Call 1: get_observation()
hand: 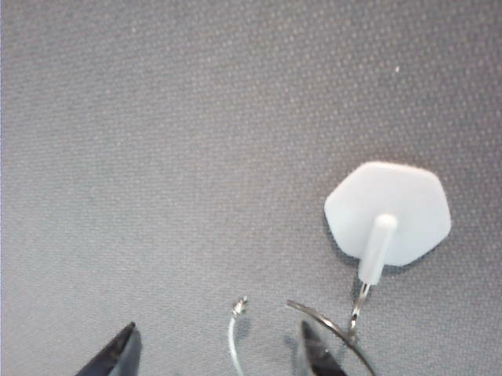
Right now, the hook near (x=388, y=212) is 5.3 cm from the gripper tips.
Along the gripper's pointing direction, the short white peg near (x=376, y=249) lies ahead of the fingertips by 1.1 cm.
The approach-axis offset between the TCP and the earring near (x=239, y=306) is 2.1 cm.
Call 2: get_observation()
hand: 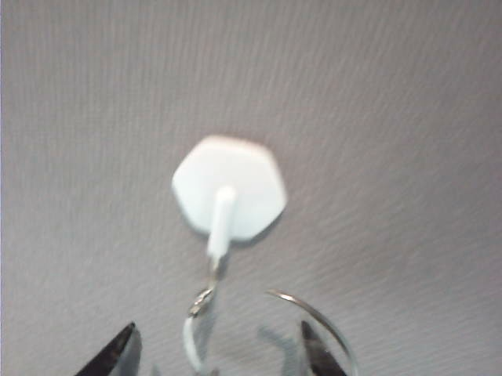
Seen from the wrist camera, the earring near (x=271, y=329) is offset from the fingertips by 1.4 cm to the right.
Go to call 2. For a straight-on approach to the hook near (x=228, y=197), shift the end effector 0.1 cm to the right and 3.0 cm up.
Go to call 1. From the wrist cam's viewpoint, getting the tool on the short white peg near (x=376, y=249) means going up.
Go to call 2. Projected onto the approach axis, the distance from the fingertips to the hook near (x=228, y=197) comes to 1.7 cm.
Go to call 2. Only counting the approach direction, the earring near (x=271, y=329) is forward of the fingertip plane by 1.4 cm.
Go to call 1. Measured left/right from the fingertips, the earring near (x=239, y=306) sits 0.3 cm to the right.
